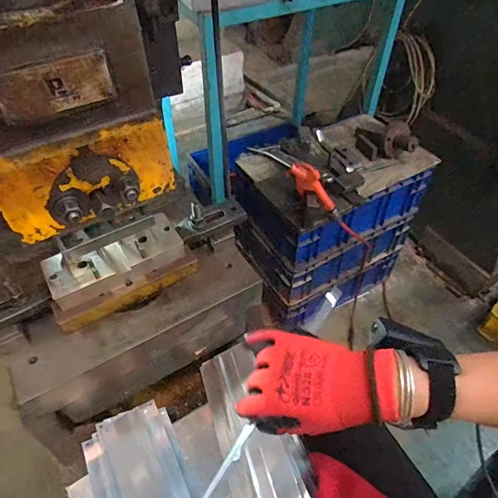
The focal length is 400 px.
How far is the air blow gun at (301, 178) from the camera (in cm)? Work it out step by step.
Edges: (252, 148), (337, 219)
Actual size ≈ 24.1 cm
Size in pixels = √((337 − 252)² + (219 − 148)²) = 111 px
Distance from the camera = focal length × actual size / size in pixels = 400 × 24.1 / 111 = 86.8 cm
